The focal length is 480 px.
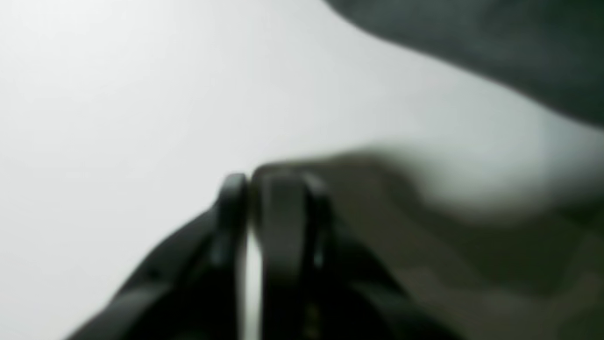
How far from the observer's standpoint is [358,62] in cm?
10.0

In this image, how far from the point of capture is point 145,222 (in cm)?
11.5

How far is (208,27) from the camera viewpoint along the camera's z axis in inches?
3.82

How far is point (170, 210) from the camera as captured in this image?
0.114m

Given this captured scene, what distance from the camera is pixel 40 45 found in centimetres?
10.0

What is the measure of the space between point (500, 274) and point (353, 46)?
0.067m

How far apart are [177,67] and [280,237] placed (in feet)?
0.136

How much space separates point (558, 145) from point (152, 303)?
90mm

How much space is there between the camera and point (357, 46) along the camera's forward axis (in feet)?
0.326

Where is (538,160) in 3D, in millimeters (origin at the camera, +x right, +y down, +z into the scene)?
(51, -2, 109)

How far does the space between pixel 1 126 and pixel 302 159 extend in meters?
0.070

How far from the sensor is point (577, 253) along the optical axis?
11.7 cm

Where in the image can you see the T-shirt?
[574,15]

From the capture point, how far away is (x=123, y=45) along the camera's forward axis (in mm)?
99

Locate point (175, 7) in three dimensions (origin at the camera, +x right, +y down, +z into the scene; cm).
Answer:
(-2.5, -3.1, 9.6)
